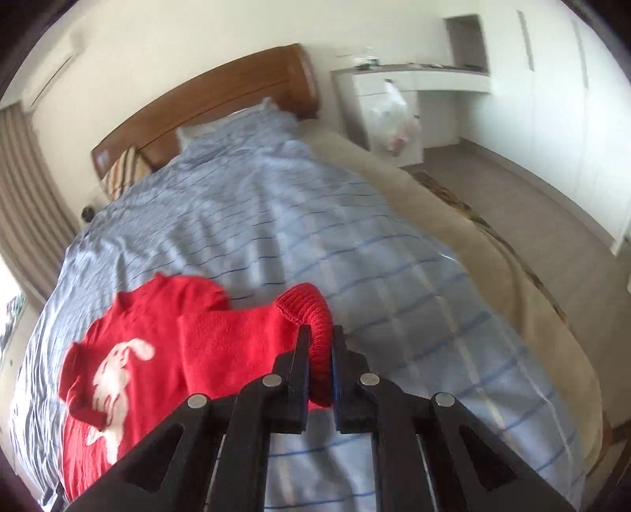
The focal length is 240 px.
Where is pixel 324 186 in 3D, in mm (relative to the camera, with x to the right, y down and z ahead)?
(11, -156, 428)

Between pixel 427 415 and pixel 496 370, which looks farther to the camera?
pixel 496 370

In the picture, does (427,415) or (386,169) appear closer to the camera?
(427,415)

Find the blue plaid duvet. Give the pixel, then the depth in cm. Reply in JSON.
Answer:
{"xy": [316, 236], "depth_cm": 31.2}

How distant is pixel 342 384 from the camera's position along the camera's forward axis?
0.076 metres

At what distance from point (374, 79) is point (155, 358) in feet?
4.953

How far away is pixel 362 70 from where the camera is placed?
104.9 cm

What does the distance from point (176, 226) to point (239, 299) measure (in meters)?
0.386

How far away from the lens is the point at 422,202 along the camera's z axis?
1.369ft

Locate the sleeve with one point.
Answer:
[237, 335]

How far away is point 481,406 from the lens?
0.134 m

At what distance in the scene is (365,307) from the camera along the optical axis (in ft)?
0.743

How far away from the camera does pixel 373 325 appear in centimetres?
21.3

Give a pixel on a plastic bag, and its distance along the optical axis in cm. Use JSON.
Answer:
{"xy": [394, 122], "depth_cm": 118.4}

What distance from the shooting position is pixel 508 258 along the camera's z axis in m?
0.274

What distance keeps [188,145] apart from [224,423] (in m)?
1.504

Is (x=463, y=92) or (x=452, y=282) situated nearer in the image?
(x=452, y=282)

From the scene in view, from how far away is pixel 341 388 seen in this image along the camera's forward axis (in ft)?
0.244

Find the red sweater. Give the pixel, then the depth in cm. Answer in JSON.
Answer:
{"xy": [130, 355], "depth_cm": 26.3}

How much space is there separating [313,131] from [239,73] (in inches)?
28.83

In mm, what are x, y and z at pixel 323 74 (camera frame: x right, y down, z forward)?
(30, -1375, 1291)

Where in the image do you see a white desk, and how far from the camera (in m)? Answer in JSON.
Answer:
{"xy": [414, 79], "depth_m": 1.029}
